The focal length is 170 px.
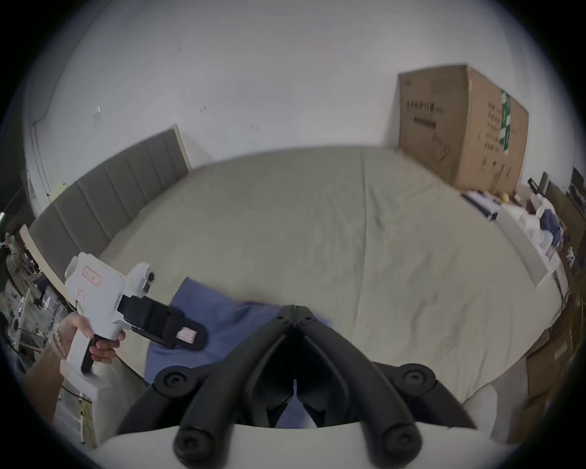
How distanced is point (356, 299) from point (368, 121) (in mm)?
1061

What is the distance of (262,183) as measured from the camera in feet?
2.023

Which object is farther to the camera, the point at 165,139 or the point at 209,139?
the point at 209,139

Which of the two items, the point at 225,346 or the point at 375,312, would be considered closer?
the point at 225,346

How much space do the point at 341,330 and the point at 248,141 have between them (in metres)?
1.144

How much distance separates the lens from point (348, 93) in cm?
75.6

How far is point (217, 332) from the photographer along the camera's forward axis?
210mm

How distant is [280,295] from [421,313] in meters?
0.232

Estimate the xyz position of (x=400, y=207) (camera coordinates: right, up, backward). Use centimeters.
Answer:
(28.7, 7.2, -40.4)

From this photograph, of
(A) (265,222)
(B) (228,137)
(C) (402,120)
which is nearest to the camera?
(A) (265,222)

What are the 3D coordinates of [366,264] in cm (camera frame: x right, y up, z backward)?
(13.2, -5.3, -29.3)

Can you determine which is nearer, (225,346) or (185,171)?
(225,346)

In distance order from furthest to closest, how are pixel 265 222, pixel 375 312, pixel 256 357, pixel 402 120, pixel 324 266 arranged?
1. pixel 402 120
2. pixel 265 222
3. pixel 324 266
4. pixel 375 312
5. pixel 256 357

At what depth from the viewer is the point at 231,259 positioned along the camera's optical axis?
346 millimetres

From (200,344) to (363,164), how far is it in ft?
2.548

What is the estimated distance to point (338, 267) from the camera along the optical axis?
297mm

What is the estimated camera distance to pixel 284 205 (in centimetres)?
47.4

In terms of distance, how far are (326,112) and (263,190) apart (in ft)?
2.307

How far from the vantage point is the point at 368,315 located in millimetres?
224

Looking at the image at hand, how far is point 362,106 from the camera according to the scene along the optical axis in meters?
0.797

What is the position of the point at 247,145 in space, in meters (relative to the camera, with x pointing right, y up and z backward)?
(-0.302, 0.591, -1.027)

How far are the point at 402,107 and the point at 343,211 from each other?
937 mm

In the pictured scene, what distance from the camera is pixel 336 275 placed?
0.937 ft
